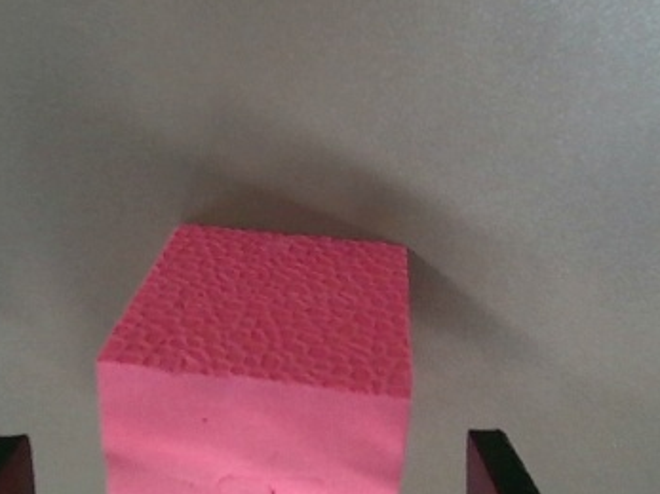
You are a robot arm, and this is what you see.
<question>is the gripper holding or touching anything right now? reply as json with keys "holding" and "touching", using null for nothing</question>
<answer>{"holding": null, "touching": null}</answer>
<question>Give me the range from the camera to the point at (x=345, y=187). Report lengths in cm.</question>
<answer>Approx. 18.2cm.</answer>
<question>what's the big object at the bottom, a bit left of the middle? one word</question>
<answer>block</answer>
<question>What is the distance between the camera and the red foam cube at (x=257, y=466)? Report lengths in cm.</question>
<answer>Approx. 14.9cm.</answer>
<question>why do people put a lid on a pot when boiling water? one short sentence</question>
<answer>a lid keeps the heat in so the water boils faster.</answer>
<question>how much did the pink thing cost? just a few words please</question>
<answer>can't tell from the photo</answer>
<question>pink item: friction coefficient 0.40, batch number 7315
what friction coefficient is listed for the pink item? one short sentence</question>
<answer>the pink item's friction coefficient is listed as 0.40.</answer>
